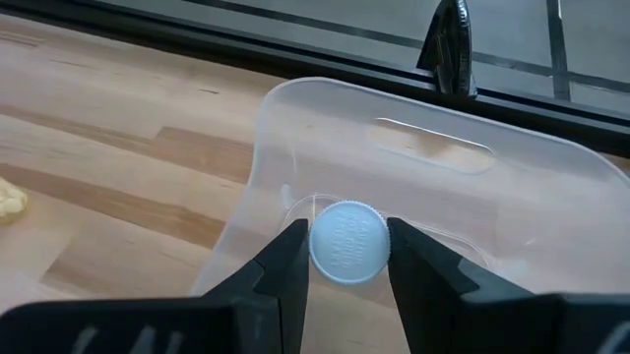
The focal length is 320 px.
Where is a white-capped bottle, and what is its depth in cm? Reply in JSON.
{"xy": [349, 242], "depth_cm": 10.0}
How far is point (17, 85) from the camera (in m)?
0.227
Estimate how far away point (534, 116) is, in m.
0.215
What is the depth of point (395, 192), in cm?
20.0
